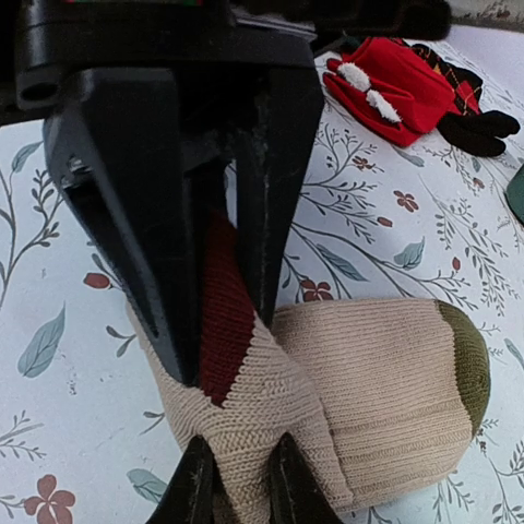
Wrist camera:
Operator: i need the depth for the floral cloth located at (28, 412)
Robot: 10.7 cm
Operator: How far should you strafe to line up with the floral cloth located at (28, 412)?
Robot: 7.3 cm left
